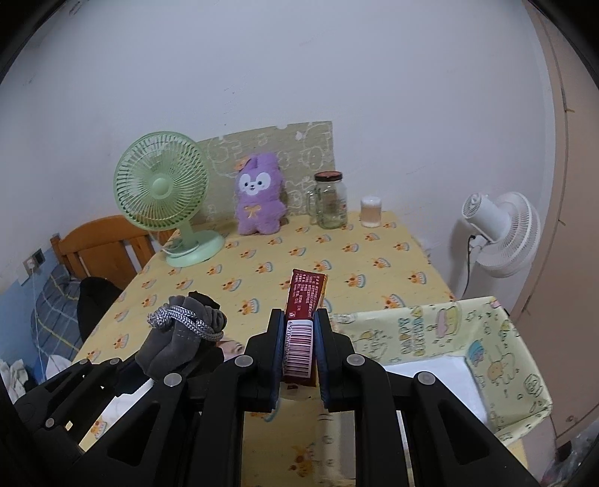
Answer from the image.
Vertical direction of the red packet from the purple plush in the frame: down
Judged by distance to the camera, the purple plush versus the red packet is farther.
